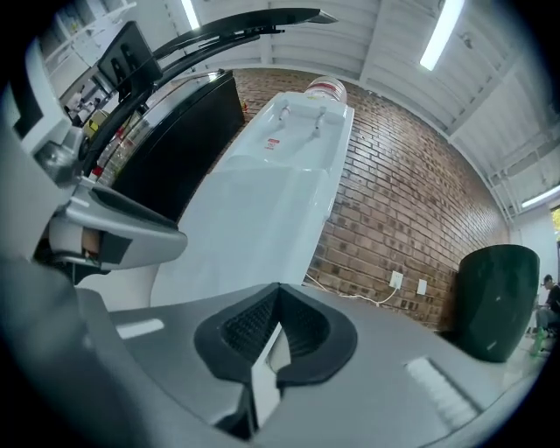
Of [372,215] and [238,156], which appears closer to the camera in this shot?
[238,156]

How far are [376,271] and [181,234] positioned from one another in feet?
2.585

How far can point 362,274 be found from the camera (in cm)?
56.6

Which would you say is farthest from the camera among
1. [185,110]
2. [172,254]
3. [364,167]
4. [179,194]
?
[364,167]

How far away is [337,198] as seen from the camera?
2.225ft

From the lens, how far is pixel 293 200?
0.774 feet

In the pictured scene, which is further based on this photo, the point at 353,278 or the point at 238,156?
the point at 353,278

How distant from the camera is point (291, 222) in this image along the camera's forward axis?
226 mm

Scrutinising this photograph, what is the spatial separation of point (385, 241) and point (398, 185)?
1.373 feet

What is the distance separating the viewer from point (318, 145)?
0.333m

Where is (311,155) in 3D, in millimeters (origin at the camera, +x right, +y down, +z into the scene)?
(82, -171, 324)

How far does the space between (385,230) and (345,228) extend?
0.256 meters

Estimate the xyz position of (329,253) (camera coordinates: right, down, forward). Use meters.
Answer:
(0.236, 0.160, 0.600)

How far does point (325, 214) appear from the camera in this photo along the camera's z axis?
0.247m

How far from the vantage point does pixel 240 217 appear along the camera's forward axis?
0.238m

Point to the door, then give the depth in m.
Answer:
[255,228], 0.228 m

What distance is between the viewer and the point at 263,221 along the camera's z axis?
22.9 centimetres

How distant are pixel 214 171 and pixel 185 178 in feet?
1.517
